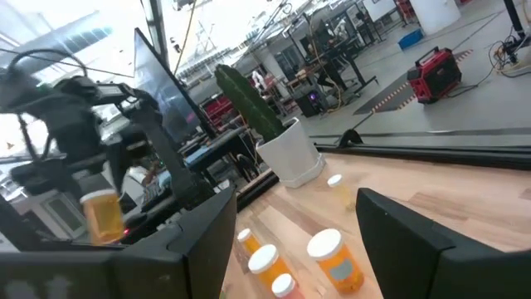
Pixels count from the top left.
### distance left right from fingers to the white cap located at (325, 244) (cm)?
5.7 right

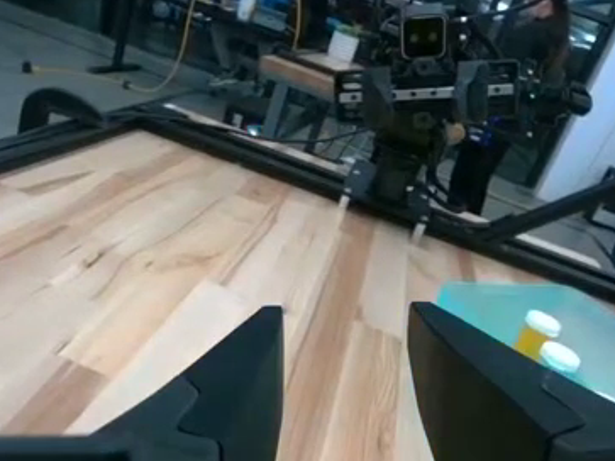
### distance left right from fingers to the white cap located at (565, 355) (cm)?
18.8 right

